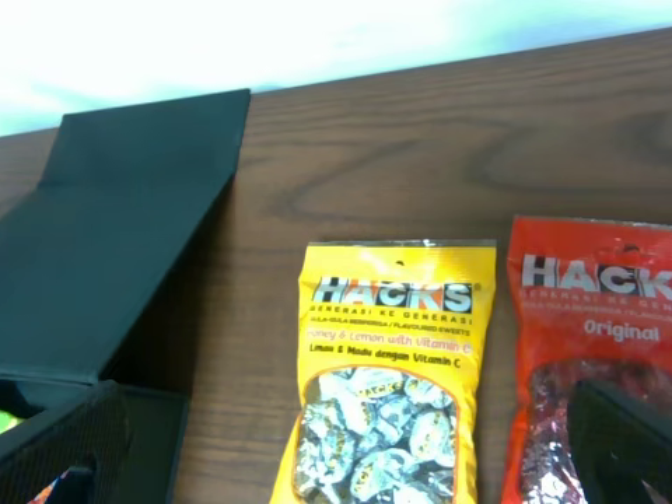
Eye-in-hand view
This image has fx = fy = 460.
1. Does the yellow packet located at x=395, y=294 appear on the right-hand side relative to the gripper? Format: JSON
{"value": true}
2. What is the projected distance from the fingertips to the yellow packet along the approach direction in cm? Format: JSON
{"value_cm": 15.0}
